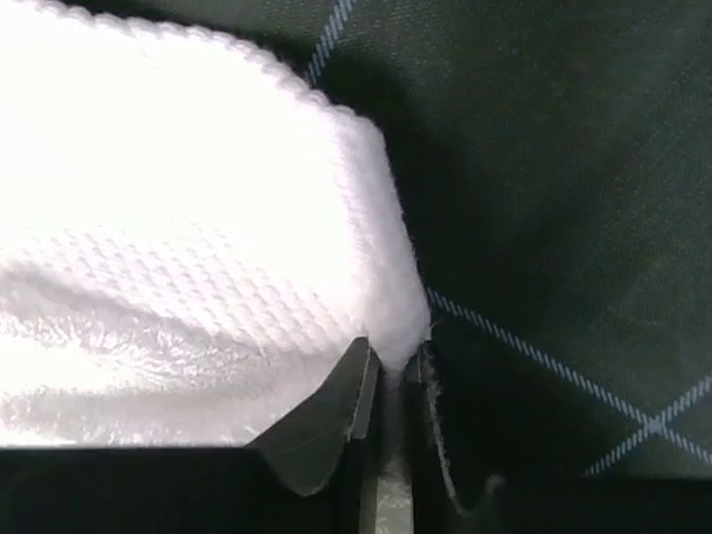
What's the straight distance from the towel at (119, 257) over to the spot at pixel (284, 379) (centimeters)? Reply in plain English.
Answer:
The Euclidean distance from the towel at (119, 257) to the spot at pixel (284, 379) measures 4.9cm.
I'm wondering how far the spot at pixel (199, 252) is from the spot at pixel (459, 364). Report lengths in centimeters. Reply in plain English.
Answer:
The 3D distance between the spot at pixel (459, 364) and the spot at pixel (199, 252) comes to 6.8cm.
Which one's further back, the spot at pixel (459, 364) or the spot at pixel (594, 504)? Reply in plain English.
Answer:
From the camera's viewpoint, the farther of the spot at pixel (459, 364) and the spot at pixel (594, 504) is the spot at pixel (459, 364).
